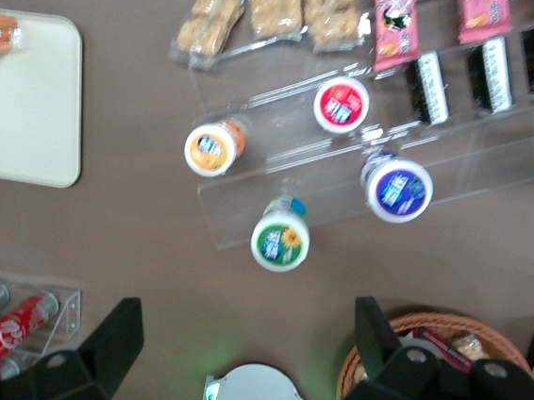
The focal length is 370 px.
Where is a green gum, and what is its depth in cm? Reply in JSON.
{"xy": [280, 239], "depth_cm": 34.4}
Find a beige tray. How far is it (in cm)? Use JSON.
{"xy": [16, 99], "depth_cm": 58.8}
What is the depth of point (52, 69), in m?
0.57
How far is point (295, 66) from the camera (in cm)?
53.1
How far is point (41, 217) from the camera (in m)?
0.63
